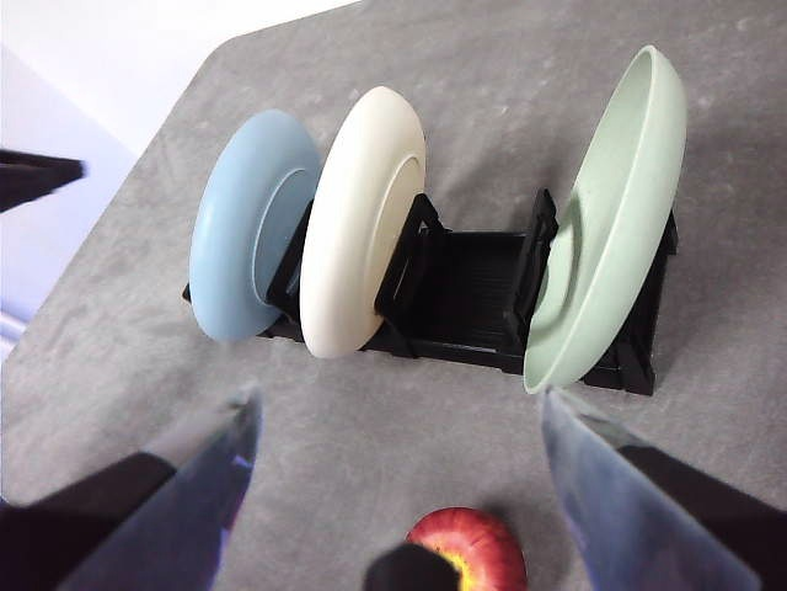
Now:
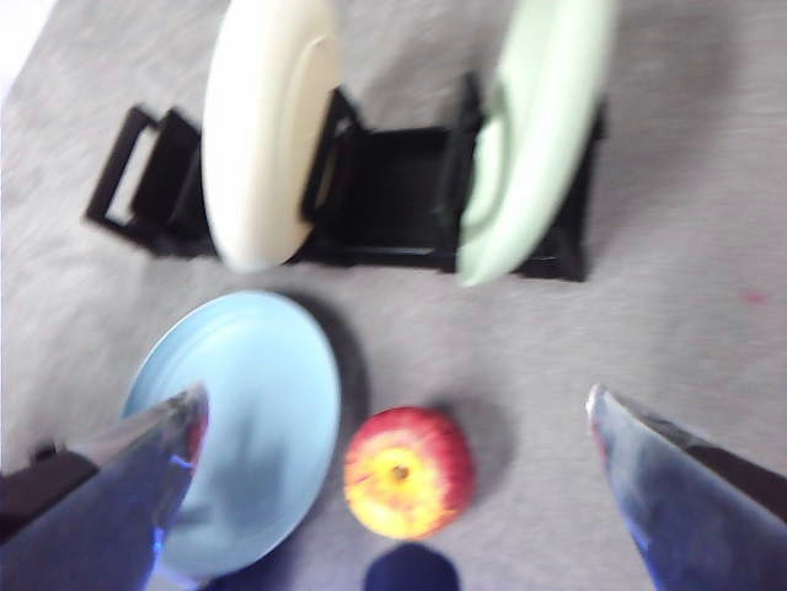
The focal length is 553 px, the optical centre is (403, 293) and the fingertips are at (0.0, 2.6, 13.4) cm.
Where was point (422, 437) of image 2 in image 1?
[475, 542]
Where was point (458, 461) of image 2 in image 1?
[510, 570]
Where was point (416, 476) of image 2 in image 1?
[467, 582]
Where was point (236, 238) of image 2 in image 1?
[318, 323]
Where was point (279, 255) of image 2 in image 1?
[354, 342]
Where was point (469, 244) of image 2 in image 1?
[535, 346]
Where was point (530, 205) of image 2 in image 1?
[597, 312]
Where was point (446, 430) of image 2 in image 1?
[501, 536]
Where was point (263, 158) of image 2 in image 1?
[351, 259]
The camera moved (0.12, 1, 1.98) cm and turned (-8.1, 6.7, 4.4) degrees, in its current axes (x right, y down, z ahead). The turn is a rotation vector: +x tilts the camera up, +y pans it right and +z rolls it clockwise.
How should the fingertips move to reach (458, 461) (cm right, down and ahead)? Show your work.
In image 1: (510, 570)
Lens distortion: small
Corrected for the turn = (510, 570) rotated by (8.1, -6.7, -4.4) degrees = (456, 469)
Parallax in y = 469 - 461 = 8 px, too small to triangulate
Estimated depth ≈ 30.9 cm
Right of the camera = (x - centre x) · depth / focal length = (458 - 403) · 30.9 / 553 = 3.1 cm
Down from the camera = (y - centre y) · depth / focal length = (461 - 293) · 30.9 / 553 = 9.4 cm
From the fingertips = (right, down, depth) - fingertips = (3.1, 9.4, 30.9) - (0.0, 2.6, 13.4) = (3.1, 6.8, 17.5) cm
Is that point where the fingertips would close? no
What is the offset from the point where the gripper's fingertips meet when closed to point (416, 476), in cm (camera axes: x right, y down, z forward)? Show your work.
In image 1: (467, 582)
Lens distortion: small
Corrected for the turn = (467, 582) rotated by (8.1, -6.7, -4.4) degrees = (418, 484)
Parallax in y = 484 - 476 = 8 px, too small to triangulate
Estimated depth ≈ 30.9 cm
Right of the camera = (x - centre x) · depth / focal length = (416 - 403) · 30.9 / 553 = 0.7 cm
Down from the camera = (y - centre y) · depth / focal length = (476 - 293) · 30.9 / 553 = 10.2 cm
From the fingertips = (right, down, depth) - fingertips = (0.7, 10.2, 30.9) - (0.0, 2.6, 13.4) = (0.7, 7.6, 17.5) cm
Is that point where the fingertips would close? no
